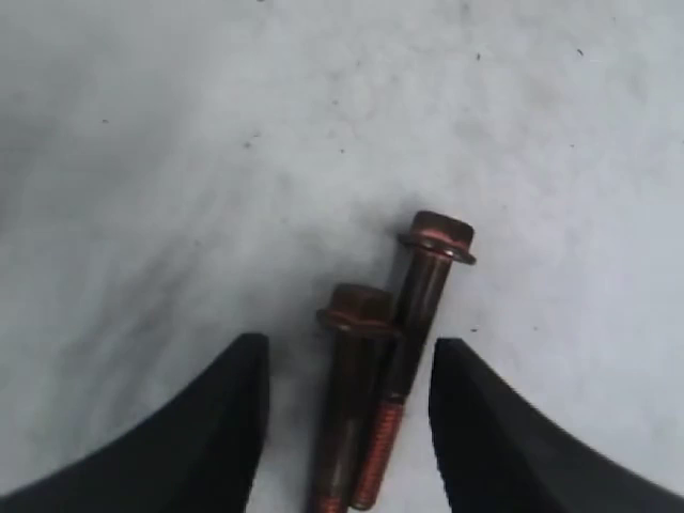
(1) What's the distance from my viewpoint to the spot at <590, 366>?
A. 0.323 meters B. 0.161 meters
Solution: B. 0.161 meters
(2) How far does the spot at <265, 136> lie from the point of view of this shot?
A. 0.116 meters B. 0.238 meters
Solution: A. 0.116 meters
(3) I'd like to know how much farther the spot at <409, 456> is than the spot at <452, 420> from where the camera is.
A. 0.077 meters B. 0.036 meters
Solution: B. 0.036 meters
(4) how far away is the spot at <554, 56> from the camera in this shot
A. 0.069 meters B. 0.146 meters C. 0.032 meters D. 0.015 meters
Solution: B. 0.146 meters
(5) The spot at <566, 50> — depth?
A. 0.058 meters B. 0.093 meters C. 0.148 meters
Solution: C. 0.148 meters
